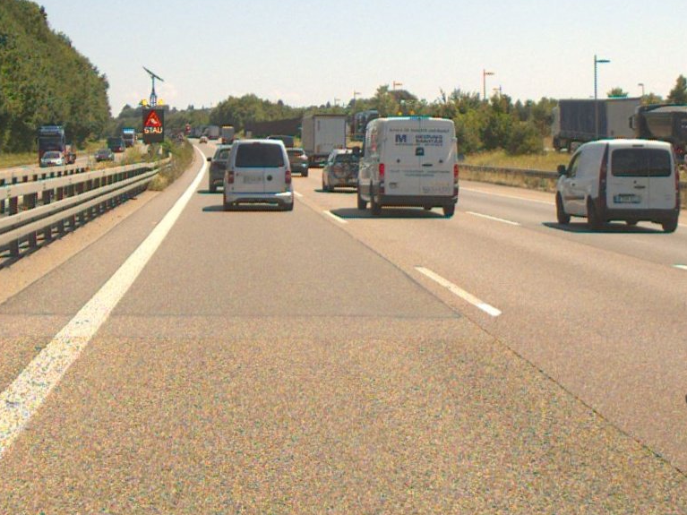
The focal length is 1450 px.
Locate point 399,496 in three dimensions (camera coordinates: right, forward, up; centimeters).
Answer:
(25, 667, -103)

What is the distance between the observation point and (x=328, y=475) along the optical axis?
278 inches

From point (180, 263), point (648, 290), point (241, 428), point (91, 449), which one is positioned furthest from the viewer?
point (180, 263)

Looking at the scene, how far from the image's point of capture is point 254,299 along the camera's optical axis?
49.3ft

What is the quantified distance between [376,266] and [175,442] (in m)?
12.0

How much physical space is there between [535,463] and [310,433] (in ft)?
4.37

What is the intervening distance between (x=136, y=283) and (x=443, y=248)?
782 cm

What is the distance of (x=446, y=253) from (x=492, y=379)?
1225 centimetres

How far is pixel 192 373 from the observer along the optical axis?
10.1 m

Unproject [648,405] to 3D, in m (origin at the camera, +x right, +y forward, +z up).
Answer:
(1.86, 9.08, -0.86)

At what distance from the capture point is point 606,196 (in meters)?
28.6

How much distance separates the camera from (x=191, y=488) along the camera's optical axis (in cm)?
668

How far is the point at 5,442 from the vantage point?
762cm

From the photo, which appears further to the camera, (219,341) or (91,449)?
(219,341)

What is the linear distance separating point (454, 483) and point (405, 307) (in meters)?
7.55

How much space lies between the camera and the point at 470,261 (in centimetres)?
2043

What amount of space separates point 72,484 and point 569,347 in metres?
5.84

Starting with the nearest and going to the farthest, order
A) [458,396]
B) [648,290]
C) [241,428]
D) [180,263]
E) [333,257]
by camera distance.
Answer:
[241,428], [458,396], [648,290], [180,263], [333,257]

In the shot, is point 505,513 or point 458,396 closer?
point 505,513

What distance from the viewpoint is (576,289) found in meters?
16.7

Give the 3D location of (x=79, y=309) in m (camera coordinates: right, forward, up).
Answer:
(-2.59, 14.10, -0.49)

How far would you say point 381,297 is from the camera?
1540 centimetres
